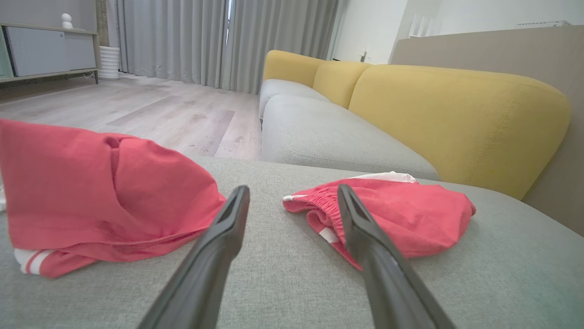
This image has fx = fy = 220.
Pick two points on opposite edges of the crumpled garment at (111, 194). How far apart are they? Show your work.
Actual size: about 10.4 cm
Edge pixels: (103, 260), (119, 134)
Size in the image = sqrt((119 - 103)^2 + (260 - 134)^2) = 127 px
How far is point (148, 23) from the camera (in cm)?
291.5
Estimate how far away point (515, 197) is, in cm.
75.2
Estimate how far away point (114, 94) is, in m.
2.013
